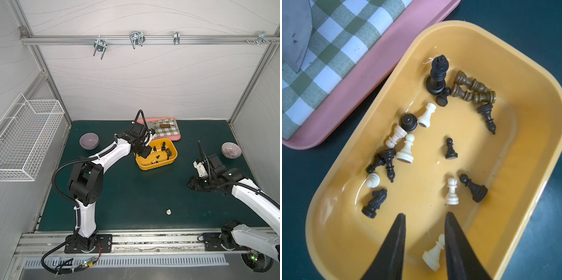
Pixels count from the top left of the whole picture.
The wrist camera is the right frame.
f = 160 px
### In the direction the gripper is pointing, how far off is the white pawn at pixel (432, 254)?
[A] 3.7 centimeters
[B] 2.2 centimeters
[A]

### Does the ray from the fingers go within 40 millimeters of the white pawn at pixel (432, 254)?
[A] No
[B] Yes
[A]

